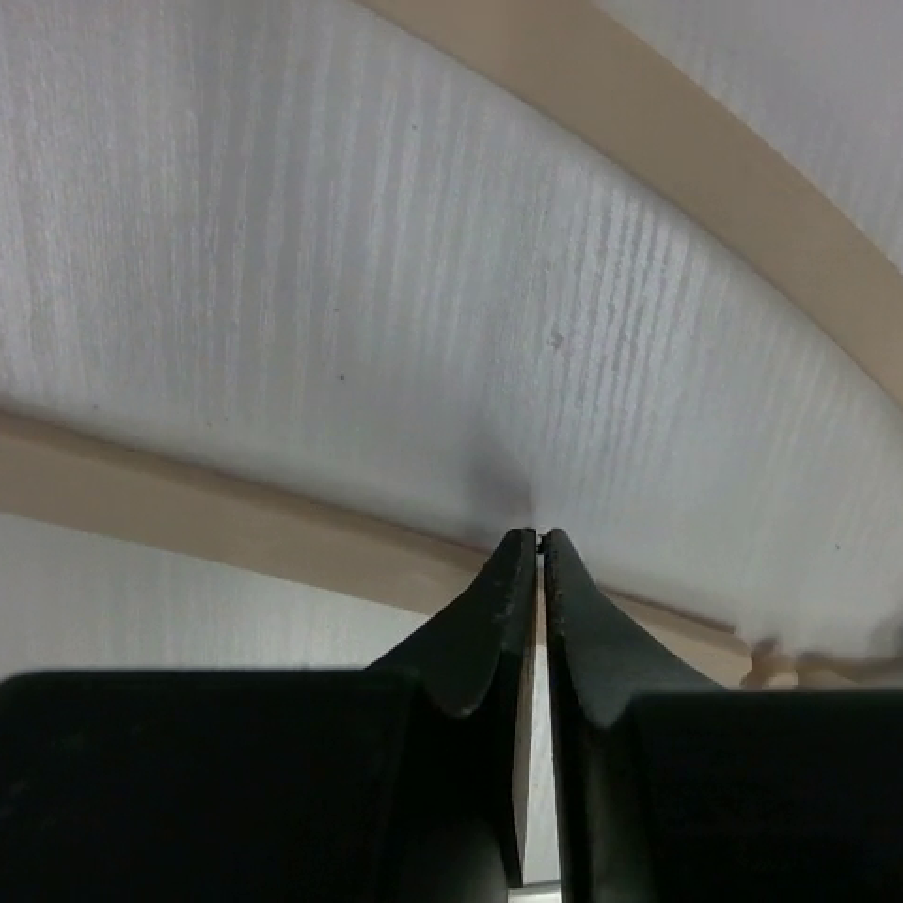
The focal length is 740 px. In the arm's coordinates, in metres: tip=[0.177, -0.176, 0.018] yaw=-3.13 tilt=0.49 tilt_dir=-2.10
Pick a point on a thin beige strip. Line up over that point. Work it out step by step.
Thin beige strip: pixel (561, 55)
Where the gripper would land: (528, 531)
Offset right in the image ≈ 0.005 m
Offset up in the image ≈ 0.088 m
Image right, in the arm's axes = (cos(yaw), sin(yaw)) = (cos(-3.13), sin(-3.13)) = (-1.000, -0.012)
Image up, in the arm's axes = (-sin(yaw), cos(yaw)) = (0.012, -1.000)
Move = offset right × image right + offset up × image up = 0.005 × (-1.000, -0.012) + 0.088 × (0.012, -1.000) = (-0.004, -0.088) m
Goal = tip + move = (0.177, -0.176) + (-0.004, -0.088) = (0.173, -0.264) m
Length of the move = √((-0.004)² + (-0.088)²) = 0.088 m
Already lined up (within 0.02 m)? 0.088 ≥ 0.02, so no
